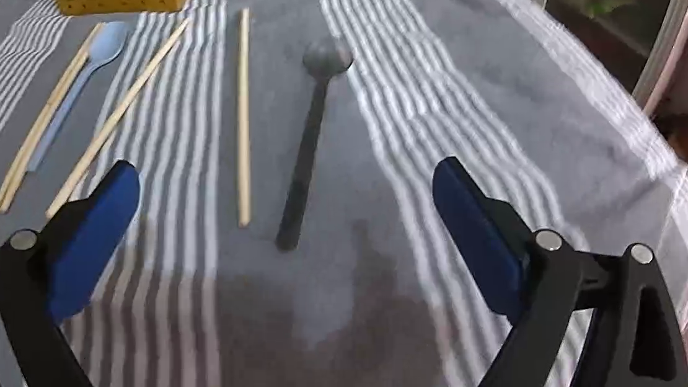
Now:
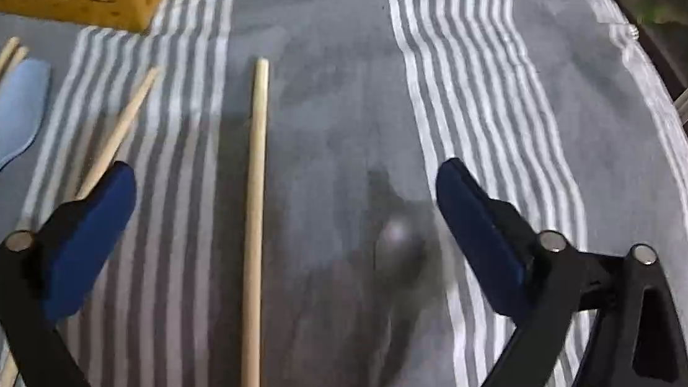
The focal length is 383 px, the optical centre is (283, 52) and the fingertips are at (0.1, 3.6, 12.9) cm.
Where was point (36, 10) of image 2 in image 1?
[110, 8]
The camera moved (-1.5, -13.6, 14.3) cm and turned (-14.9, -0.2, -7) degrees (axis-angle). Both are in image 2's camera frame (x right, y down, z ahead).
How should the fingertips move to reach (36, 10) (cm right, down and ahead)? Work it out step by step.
Same point in image 1: (110, 8)
Lens distortion: large, but it mostly cancels out here
Corrected for the turn = (110, 8) rotated by (14.9, 0.2, 7) degrees = (112, -121)
Disparity in y = -121 - 10 = -131 px
Pixels from centre = -121 - 52 = -173 px
Depth = (focal length * move down - pixels from centre * move ahead) / disparity = (383 * (-13.6) - (-173) * 14.3) / (-131) = (-5208.8 - (-2473.9)) / (-131) = -2734.9 / (-131) = 20.9 cm
Right of the camera: about -15.9 cm
Down from the camera: about -2.7 cm
From the fingertips = (right, down, depth) - fingertips = (-15.9, -2.7, 20.9) - (0.1, 3.6, 12.9) = (-16.0, -6.3, 8.0) cm
Would the fingertips close on that exact spot? no
